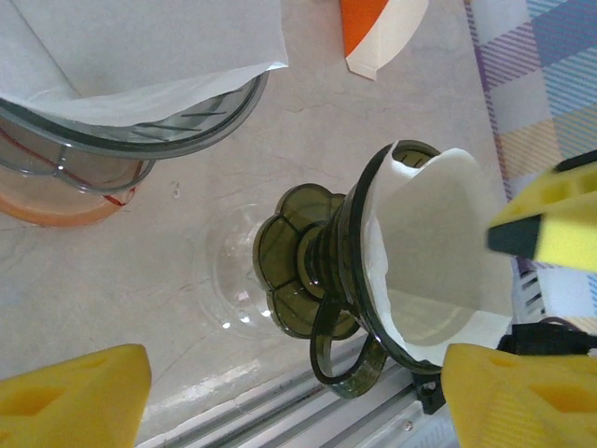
Judging by eye, the point at (418, 98) is 508mm from the camera.
From the viewpoint, the point at (441, 58) is farther than the coffee filter at (438, 261) by approximately 367mm.
From the viewpoint of this photo, the point at (330, 258) is 166mm away.
Between the point at (520, 86) and the point at (173, 170), the more distant from the lens is the point at (520, 86).
The distance from the coffee filter at (438, 261) to the point at (173, 170) is 197mm.
Relative to the camera, the point at (580, 385) sits at a depth of 69mm.
The depth at the point at (337, 413) is 341mm.
